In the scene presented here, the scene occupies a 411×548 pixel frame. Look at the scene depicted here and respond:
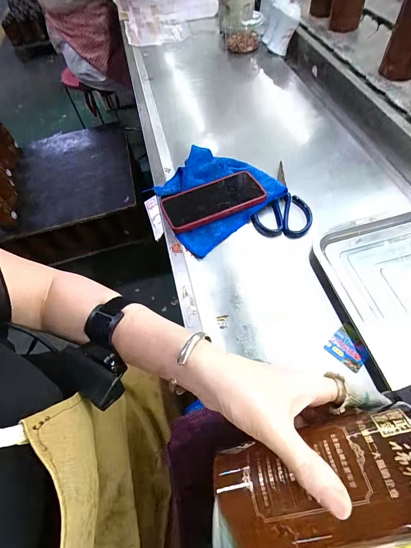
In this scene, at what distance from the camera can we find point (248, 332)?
1.235 ft

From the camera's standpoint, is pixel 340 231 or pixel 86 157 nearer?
pixel 340 231

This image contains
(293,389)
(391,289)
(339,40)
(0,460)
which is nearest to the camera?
(0,460)

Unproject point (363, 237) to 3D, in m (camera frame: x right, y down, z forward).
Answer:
(0.240, -0.056, 0.435)

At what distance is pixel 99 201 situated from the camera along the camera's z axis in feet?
3.53

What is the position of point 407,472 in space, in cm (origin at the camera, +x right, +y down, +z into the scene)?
(12.8, 12.5, 18.0)

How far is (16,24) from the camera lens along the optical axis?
78.90 inches

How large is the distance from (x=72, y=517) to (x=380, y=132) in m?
0.70

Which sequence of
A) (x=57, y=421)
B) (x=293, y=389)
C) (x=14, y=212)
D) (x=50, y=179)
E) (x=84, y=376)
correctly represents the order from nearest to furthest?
(x=57, y=421)
(x=293, y=389)
(x=84, y=376)
(x=14, y=212)
(x=50, y=179)

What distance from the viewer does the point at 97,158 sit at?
1.22 meters

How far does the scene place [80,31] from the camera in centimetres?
107.3

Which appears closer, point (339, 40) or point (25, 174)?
point (339, 40)

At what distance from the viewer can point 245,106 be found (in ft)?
3.66

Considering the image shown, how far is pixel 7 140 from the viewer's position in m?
1.15

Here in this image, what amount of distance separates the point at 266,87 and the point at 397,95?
1.690ft

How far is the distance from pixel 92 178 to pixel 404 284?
1122 millimetres

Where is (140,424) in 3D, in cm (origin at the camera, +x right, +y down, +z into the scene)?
(-9.3, 21.6, 41.0)

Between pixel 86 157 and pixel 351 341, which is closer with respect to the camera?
pixel 351 341

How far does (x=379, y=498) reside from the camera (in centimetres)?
17.9

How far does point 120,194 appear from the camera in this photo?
1062 millimetres

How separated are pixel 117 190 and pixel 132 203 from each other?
8.1 centimetres

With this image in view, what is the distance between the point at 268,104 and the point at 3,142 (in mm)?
1049

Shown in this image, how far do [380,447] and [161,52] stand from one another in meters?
1.23
